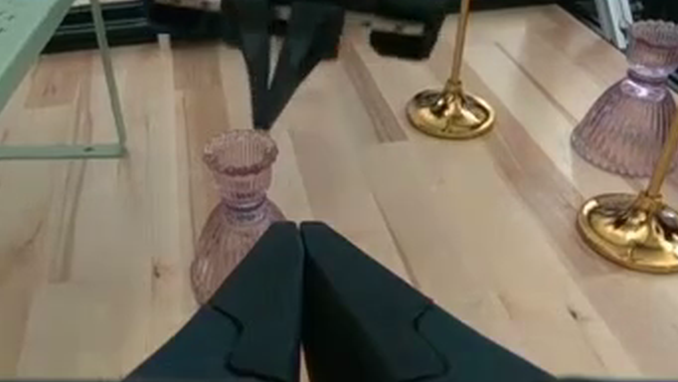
**Question:** Estimate the distance between the camera and point x=396, y=319. (Unit: mm) Format: JSON
**Answer:** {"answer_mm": 73}

**Question:** Estimate the distance between the camera and point x=621, y=267. (Unit: mm) Format: JSON
**Answer:** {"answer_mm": 407}

**Question:** Estimate the distance between the camera and point x=156, y=213. (Unit: mm) Format: JSON
**Answer:** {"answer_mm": 430}

**Question:** Estimate the distance between the camera and point x=255, y=76. (Unit: mm) Format: JSON
**Answer:** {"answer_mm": 369}

**Question:** Estimate the distance between the camera and point x=169, y=38. (Unit: mm) Format: JSON
**Answer:** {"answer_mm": 651}

**Question:** Estimate the distance between the camera and point x=313, y=96. (Unit: mm) Format: JSON
**Answer:** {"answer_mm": 560}

**Question:** what depth is point x=502, y=281 at
(Unit: mm) Format: JSON
**Answer:** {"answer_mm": 394}

